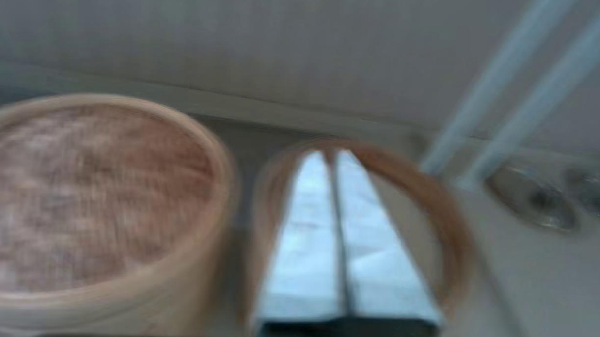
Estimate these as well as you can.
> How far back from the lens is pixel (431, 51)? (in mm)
658 mm
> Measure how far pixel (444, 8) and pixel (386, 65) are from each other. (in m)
0.145 m
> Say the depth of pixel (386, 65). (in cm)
67.8 cm
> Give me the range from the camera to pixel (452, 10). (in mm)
600 mm
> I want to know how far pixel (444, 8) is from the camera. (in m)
0.597 m
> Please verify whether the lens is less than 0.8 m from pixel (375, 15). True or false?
True
